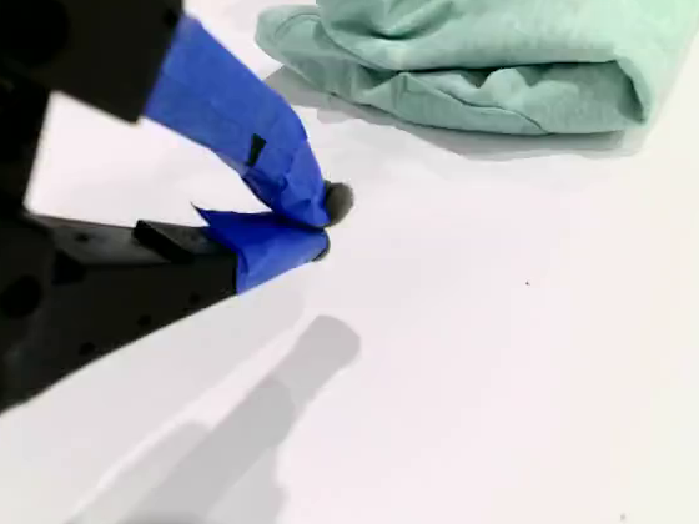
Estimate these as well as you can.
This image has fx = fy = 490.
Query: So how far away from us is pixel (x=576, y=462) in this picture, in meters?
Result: I'd estimate 0.063 meters.
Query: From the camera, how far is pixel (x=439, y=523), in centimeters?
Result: That's 6.4 centimeters.
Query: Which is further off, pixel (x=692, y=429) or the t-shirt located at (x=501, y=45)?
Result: The t-shirt located at (x=501, y=45) is further.
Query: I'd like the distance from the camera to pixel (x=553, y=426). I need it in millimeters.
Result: Pixel (x=553, y=426) sits about 67 millimeters away.
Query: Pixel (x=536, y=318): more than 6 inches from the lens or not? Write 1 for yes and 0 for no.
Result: 0
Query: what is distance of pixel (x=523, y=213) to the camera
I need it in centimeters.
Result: It's about 9.3 centimeters away.
